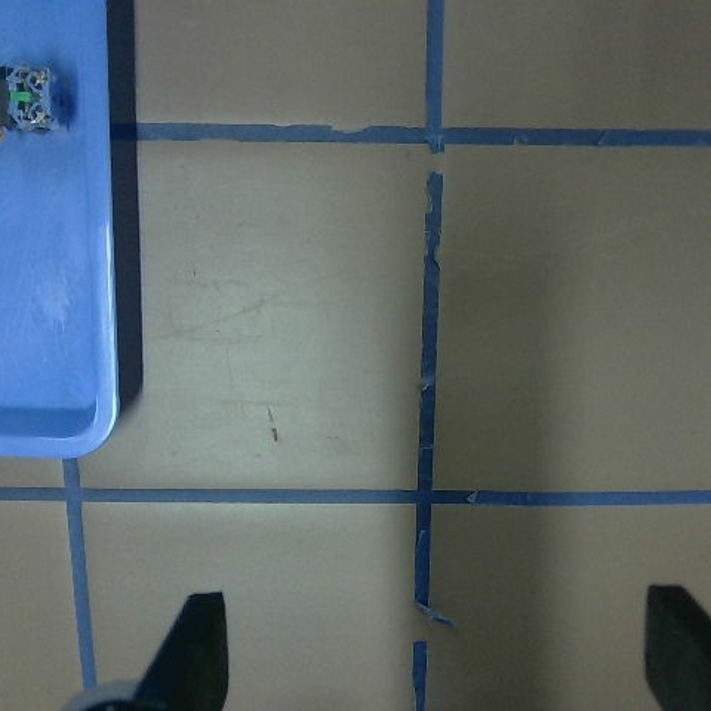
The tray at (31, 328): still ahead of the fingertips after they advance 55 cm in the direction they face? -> nope
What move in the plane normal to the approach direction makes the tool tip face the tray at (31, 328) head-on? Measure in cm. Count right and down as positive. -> -23.7, -4.5
